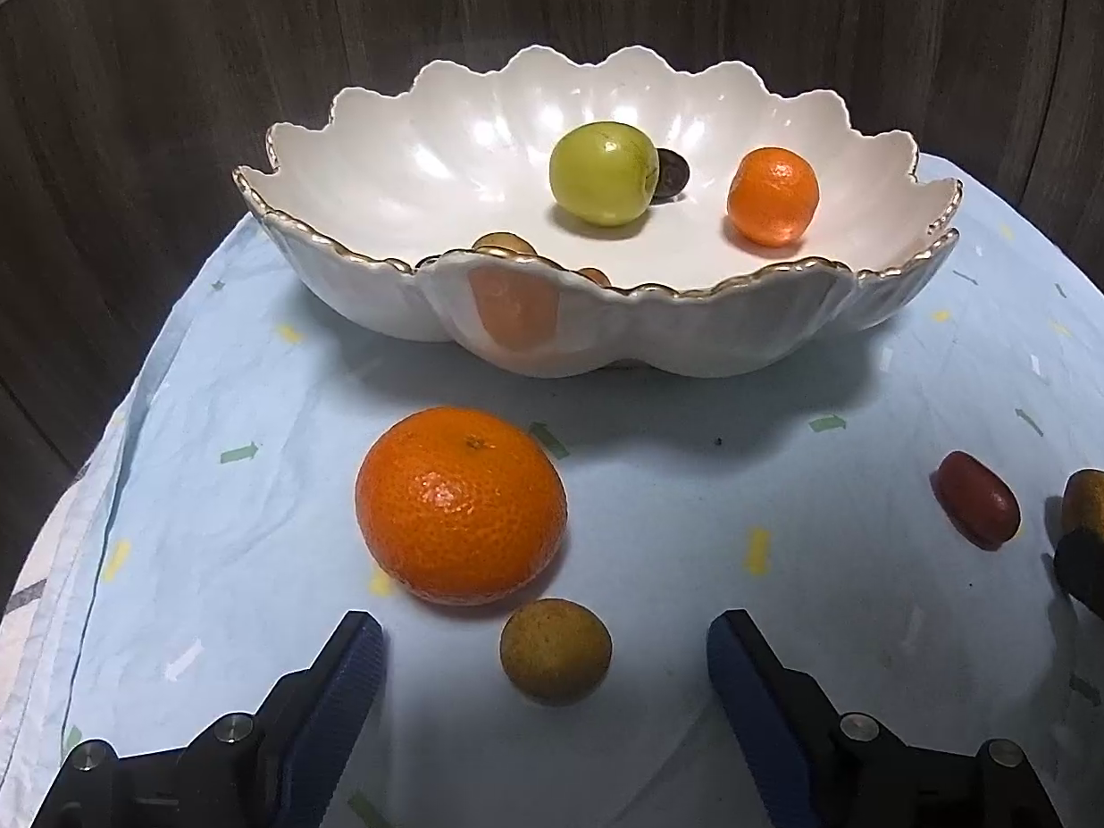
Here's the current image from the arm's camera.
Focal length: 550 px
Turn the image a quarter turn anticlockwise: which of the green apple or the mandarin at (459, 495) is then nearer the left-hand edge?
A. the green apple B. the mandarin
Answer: A
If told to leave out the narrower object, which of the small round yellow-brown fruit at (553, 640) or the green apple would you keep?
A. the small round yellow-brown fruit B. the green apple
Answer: B
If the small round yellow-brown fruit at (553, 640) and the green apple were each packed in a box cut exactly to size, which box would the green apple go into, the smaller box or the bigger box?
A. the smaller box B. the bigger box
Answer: B
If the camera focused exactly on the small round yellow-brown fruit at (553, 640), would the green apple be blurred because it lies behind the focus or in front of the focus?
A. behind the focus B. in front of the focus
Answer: A
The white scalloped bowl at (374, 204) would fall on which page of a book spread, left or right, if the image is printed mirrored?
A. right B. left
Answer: A
